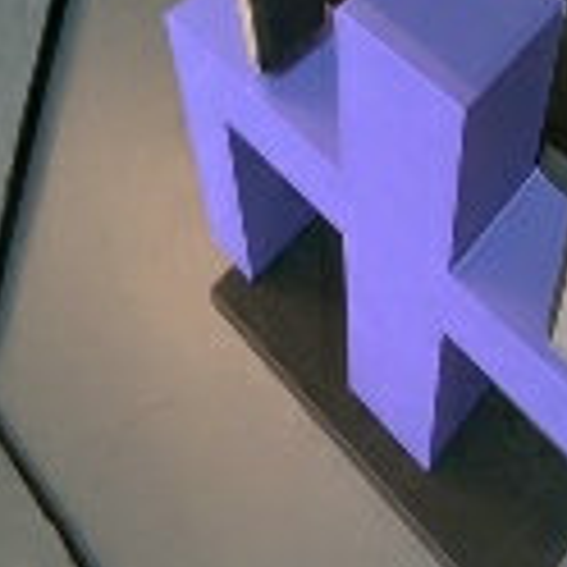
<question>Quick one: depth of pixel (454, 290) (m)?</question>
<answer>0.141 m</answer>
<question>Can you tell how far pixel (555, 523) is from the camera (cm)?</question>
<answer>18.3 cm</answer>
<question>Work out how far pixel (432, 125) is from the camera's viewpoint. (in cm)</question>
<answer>12.2 cm</answer>
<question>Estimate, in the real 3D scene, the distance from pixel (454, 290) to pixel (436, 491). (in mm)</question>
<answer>65 mm</answer>
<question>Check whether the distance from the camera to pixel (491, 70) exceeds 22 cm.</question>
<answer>no</answer>
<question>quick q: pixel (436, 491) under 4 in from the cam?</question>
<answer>no</answer>
